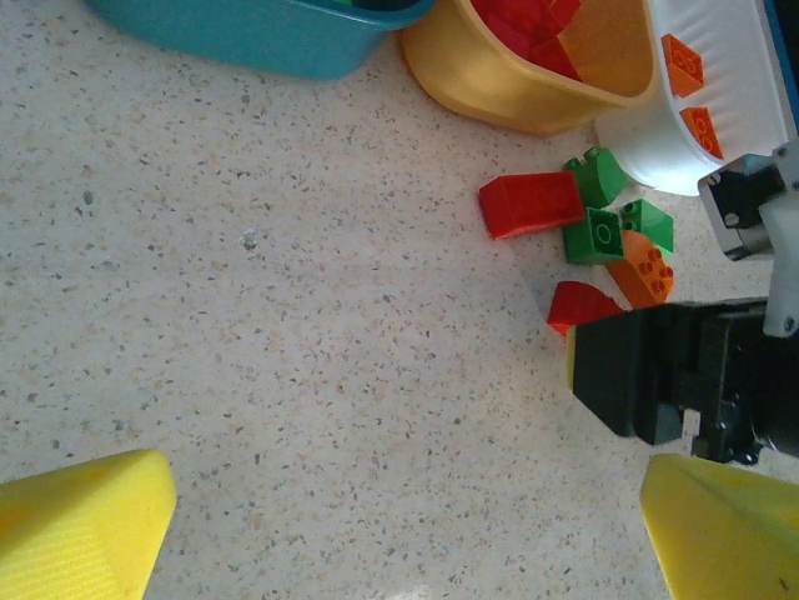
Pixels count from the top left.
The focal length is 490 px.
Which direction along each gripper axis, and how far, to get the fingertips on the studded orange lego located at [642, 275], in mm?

159 millimeters right; 62 millimeters down; 235 millimeters forward.

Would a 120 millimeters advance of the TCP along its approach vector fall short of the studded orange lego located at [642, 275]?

Yes.

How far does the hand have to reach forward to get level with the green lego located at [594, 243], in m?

0.230 meters.

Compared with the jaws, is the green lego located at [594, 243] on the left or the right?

Right.

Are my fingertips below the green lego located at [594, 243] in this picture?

Yes.

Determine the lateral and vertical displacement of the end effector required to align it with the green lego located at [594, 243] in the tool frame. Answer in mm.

121 millimeters right; 37 millimeters down.

